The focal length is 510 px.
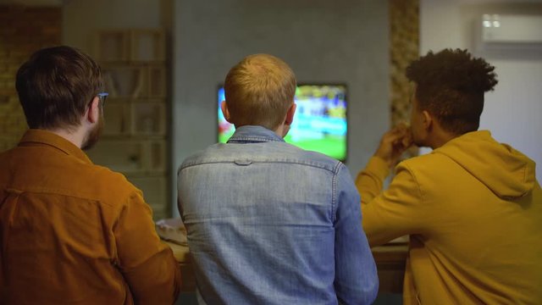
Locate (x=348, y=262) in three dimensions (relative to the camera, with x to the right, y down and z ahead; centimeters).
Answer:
(15, 22, 102)

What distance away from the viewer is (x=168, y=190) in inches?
193

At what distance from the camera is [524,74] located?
3342 millimetres

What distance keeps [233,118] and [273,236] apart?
0.26 meters

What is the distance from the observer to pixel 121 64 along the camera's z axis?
4789 mm

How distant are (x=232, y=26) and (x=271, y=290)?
3864mm

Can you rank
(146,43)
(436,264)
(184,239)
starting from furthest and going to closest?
(146,43), (184,239), (436,264)

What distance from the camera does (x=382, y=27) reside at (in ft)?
15.2

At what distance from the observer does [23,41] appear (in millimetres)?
4918

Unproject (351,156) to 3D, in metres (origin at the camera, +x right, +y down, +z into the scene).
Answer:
(0.73, 0.03, 4.63)

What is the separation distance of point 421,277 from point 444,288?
58 millimetres

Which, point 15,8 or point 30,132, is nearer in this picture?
point 30,132

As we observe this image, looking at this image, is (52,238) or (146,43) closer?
(52,238)

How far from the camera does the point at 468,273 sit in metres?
1.21

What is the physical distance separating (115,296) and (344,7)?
407 cm

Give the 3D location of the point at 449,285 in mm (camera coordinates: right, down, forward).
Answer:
(428, 318, 1229)

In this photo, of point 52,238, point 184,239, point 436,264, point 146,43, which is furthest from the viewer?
point 146,43

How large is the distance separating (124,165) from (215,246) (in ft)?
13.8

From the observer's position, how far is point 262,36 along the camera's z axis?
457 cm

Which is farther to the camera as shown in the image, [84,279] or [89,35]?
[89,35]

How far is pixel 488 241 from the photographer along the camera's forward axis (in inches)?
47.4

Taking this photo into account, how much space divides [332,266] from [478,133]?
22.0 inches

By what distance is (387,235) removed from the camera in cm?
125
